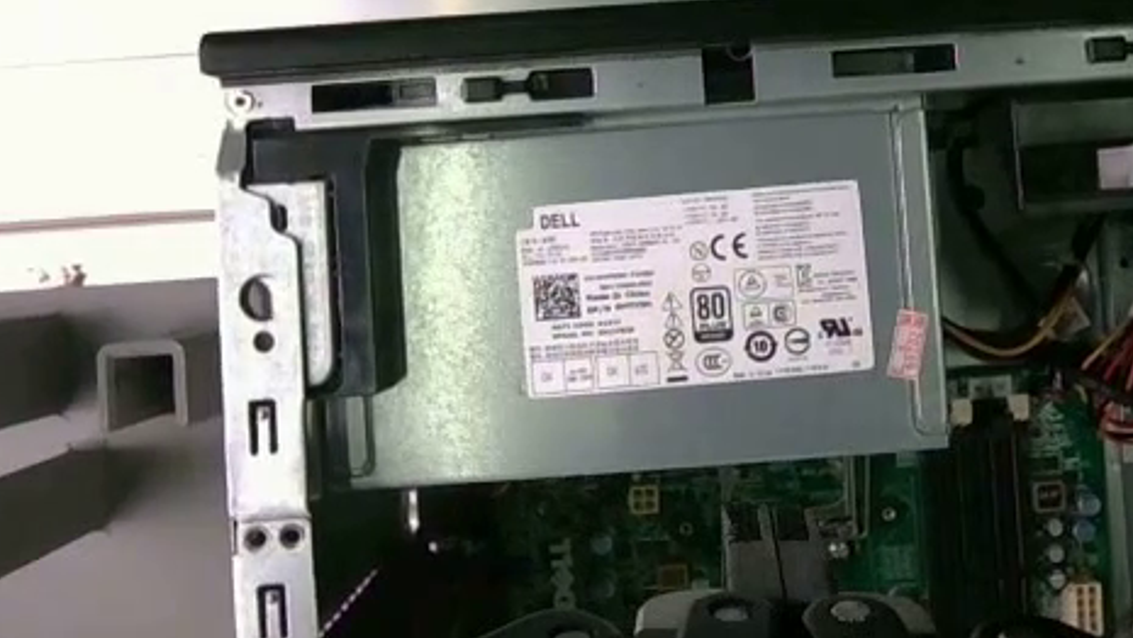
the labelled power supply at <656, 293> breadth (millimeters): 77
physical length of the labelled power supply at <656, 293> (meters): 0.119
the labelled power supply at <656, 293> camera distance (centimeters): 21.5
